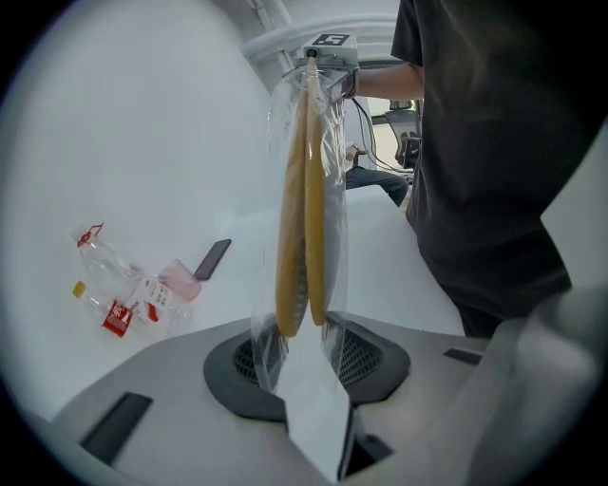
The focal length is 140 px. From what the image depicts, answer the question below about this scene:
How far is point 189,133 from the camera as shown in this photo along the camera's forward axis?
0.365 metres

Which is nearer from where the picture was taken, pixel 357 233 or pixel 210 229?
pixel 357 233

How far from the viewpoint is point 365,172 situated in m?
1.062

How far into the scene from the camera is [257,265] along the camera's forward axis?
0.344m

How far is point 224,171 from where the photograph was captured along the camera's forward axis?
22.06 inches

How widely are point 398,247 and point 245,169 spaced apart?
815 mm

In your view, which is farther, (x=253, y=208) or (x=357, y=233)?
(x=253, y=208)

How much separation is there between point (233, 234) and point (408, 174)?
2072mm

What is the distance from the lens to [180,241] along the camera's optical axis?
343mm

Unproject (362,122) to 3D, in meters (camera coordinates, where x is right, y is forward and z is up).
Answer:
(0.742, 1.462, 1.559)

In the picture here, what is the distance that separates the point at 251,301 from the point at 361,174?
1.178 meters

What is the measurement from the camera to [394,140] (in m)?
1.696

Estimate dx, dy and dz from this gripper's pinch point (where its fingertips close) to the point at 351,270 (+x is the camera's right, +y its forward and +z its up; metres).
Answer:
(0.077, 0.145, 0.003)

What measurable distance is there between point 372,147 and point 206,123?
200.0cm

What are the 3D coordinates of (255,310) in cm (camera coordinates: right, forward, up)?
(-9.7, 25.3, -13.2)

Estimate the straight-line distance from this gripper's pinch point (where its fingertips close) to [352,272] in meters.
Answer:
0.161

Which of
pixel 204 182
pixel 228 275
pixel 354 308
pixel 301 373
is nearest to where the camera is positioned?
pixel 301 373

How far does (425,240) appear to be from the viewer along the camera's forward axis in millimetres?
195

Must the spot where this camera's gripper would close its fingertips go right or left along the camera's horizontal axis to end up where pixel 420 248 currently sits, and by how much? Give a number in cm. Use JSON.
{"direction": "right", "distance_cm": 20.1}

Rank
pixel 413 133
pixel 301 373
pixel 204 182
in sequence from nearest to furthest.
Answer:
1. pixel 301 373
2. pixel 204 182
3. pixel 413 133

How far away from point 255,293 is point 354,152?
1.259m

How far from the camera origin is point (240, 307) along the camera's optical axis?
0.267 meters

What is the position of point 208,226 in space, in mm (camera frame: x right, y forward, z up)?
(-345, 454, 59)

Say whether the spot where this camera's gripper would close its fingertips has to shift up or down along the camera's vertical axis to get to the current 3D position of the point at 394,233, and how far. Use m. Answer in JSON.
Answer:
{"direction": "up", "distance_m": 0.073}

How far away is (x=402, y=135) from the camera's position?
1.321 meters

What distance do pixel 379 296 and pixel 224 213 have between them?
60.0cm

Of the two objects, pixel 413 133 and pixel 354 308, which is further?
pixel 413 133
